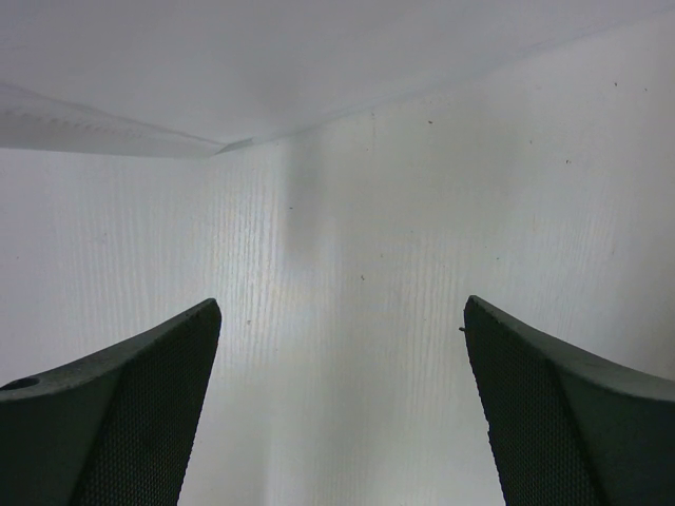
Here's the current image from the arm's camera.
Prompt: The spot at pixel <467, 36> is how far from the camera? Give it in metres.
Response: 0.257 metres from the camera.

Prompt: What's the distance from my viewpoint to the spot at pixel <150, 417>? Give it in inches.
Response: Depth: 3.8 inches.

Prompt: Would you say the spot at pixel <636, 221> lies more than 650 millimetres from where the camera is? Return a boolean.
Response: false

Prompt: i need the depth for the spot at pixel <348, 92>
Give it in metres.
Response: Somewhere near 0.260 metres.

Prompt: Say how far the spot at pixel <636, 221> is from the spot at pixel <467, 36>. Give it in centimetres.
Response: The distance is about 17.4 centimetres.

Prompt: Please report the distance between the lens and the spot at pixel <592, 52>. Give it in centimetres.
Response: Estimated at 26.3 centimetres.

